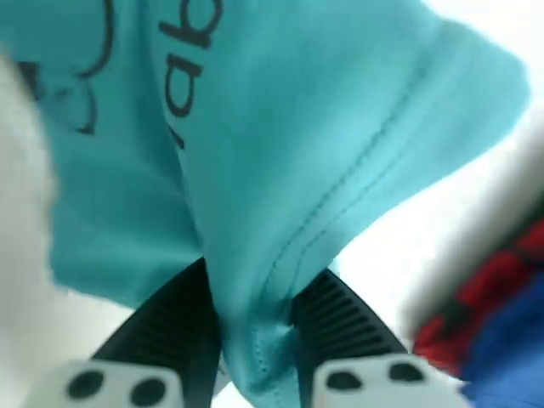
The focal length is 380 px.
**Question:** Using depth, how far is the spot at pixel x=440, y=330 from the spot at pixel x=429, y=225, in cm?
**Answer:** 6.0

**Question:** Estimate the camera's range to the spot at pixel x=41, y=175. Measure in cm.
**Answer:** 18.6

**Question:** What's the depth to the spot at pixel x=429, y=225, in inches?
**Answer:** 7.5

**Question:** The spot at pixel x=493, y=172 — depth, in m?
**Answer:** 0.178

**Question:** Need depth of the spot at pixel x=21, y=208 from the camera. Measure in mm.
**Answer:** 194

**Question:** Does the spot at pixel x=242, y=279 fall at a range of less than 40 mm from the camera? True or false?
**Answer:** false

